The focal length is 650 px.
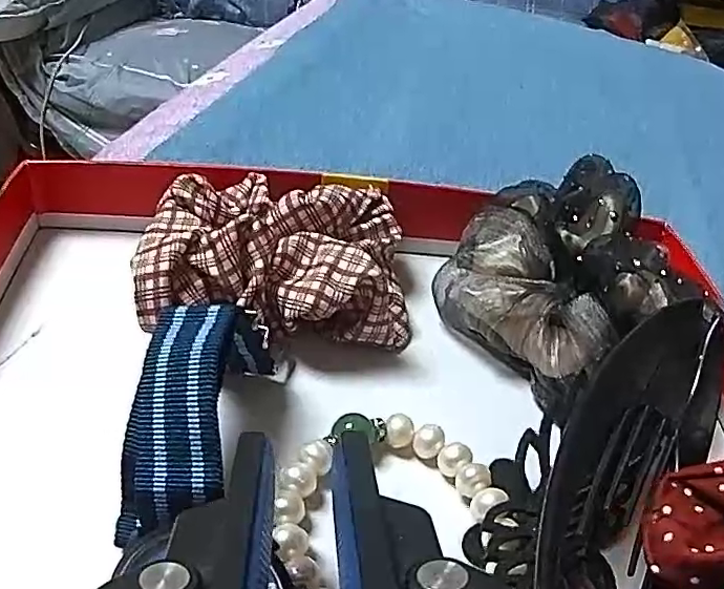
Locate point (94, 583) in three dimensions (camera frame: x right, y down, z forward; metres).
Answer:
(-0.061, 0.068, 0.131)

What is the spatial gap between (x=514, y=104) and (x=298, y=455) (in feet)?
1.025

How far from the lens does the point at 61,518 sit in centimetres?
14.2

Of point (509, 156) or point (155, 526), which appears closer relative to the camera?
point (155, 526)

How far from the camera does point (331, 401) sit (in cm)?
18.6

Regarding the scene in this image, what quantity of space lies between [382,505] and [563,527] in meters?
0.054

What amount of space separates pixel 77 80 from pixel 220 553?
1432mm

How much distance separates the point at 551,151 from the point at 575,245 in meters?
0.180

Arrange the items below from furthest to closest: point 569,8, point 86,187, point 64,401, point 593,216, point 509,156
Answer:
1. point 569,8
2. point 509,156
3. point 86,187
4. point 593,216
5. point 64,401

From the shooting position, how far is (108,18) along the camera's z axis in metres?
1.443

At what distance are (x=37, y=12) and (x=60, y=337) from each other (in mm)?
1349

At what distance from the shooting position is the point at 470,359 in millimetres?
208

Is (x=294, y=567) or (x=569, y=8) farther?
(x=569, y=8)

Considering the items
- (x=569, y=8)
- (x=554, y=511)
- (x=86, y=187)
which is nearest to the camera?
(x=554, y=511)

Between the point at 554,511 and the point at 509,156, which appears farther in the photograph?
the point at 509,156

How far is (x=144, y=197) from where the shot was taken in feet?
0.741

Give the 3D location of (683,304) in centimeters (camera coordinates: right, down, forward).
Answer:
(8.8, 0.3, 16.2)

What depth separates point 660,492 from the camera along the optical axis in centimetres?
11.5

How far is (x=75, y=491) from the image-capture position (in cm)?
14.8

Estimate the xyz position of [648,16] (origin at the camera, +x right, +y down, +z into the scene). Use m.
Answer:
(0.632, -0.592, 1.205)

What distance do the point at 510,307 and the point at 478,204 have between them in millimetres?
60

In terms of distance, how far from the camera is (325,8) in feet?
1.678

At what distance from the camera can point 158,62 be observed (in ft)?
4.287
